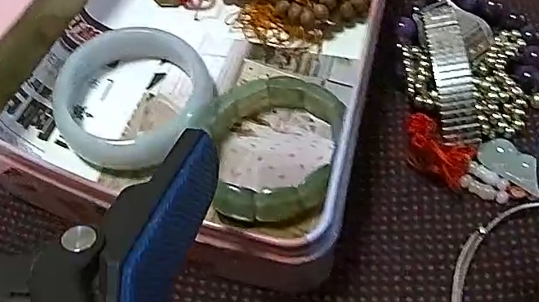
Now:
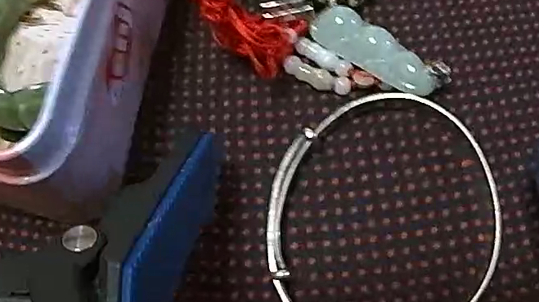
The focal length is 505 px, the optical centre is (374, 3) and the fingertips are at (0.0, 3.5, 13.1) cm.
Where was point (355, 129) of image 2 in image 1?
[510, 228]
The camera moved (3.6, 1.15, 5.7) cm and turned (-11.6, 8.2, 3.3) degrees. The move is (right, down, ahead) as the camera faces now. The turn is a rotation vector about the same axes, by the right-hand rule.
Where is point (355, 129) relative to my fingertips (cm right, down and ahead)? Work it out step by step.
In image 1: (510, 228)
Lens distortion: too large to triangulate
Estimated depth ≈ 14.1 cm
Right of the camera = (x - centre x) · depth / focal length = (355 - 374) · 14.1 / 505 = -0.5 cm
Down from the camera = (y - centre y) · depth / focal length = (129 - 3) · 14.1 / 505 = 3.5 cm
From the fingertips = (right, down, depth) - fingertips = (-0.5, 3.5, 14.1) - (0.0, 3.5, 13.1) = (-0.5, 0.0, 1.0) cm
Between the fingers? maybe
